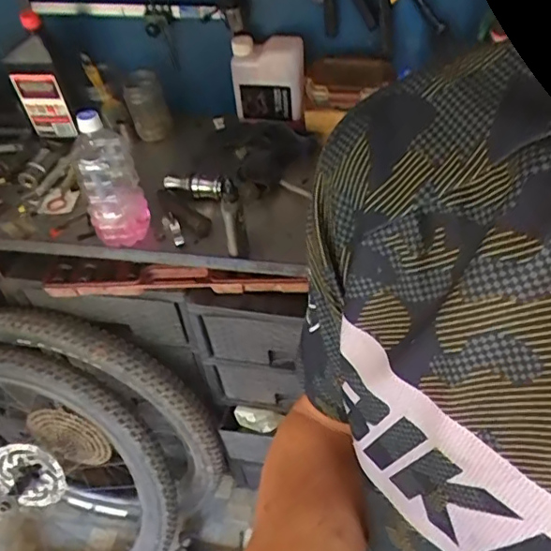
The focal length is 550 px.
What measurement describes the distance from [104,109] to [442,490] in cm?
95.9

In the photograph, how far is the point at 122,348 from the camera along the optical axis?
1030 millimetres

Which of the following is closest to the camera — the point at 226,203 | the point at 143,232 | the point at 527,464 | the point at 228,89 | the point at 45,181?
the point at 527,464

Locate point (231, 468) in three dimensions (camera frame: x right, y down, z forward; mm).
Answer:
(-113, 498, 1423)

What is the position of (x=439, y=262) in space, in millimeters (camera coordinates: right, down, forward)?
(71, -5, 239)

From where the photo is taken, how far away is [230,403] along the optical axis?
3.676 feet

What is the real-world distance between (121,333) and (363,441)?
0.817 m

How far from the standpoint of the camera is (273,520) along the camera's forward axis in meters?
0.354

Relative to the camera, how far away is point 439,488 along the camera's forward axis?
0.839ft

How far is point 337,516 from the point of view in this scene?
1.195ft

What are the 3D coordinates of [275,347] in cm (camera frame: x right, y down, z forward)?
(-0.1, 12.4, 95.3)

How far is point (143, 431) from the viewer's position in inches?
42.00

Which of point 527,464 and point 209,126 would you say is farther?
point 209,126

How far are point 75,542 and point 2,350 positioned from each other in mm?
607

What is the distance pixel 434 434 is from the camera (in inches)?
9.69

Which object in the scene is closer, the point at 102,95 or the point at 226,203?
the point at 226,203

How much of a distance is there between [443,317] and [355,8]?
820 millimetres

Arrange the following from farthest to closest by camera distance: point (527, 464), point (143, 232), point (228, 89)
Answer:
1. point (228, 89)
2. point (143, 232)
3. point (527, 464)

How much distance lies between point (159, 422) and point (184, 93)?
791 mm

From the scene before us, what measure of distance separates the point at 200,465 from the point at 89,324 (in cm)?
37.2

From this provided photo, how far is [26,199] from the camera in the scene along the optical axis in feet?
3.215

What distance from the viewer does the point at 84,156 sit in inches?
30.50

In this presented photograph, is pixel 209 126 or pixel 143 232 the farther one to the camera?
pixel 209 126
